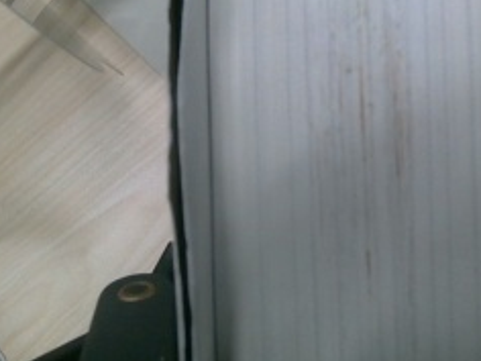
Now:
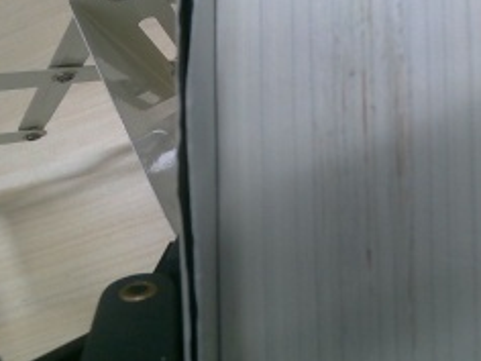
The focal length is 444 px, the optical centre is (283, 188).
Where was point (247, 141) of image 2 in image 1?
moved
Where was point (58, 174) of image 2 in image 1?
out of view
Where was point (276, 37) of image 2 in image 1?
moved
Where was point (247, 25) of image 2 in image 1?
moved
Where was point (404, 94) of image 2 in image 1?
moved
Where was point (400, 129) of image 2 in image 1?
moved
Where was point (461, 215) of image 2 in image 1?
moved
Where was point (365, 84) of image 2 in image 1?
moved
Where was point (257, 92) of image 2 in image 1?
moved
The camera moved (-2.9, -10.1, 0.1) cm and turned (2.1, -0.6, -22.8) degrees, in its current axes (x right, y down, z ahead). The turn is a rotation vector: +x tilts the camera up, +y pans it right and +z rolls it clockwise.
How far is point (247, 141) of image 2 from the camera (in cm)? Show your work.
Same point in image 1: it moved, so can't triangulate
Estimated depth ≈ 6.1 cm
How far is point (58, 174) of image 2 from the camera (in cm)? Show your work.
Same point in image 1: out of view, so can't triangulate
Estimated depth ≈ 27.6 cm
